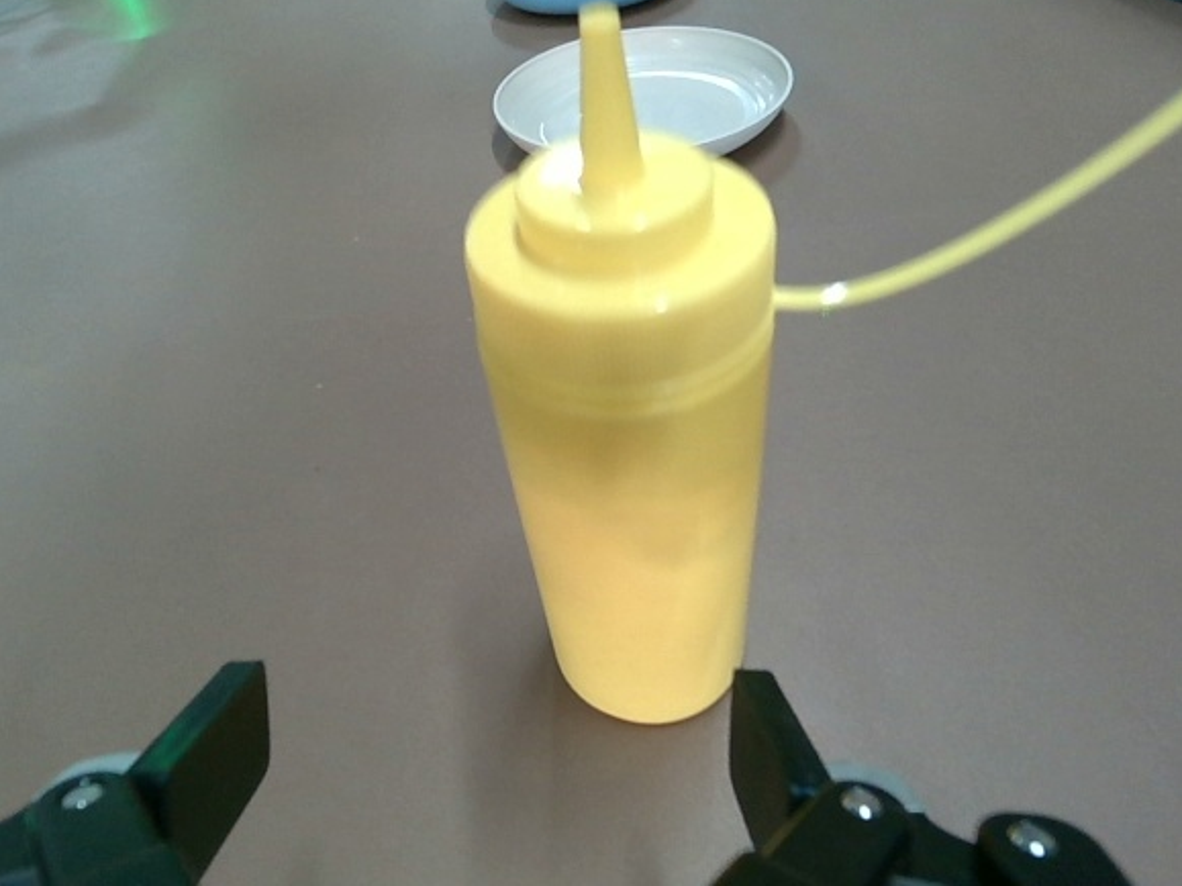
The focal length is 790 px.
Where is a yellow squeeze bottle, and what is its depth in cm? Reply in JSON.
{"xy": [623, 254], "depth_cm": 13.6}
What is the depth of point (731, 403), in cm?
15.4
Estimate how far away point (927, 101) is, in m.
0.505
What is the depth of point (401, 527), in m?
0.318
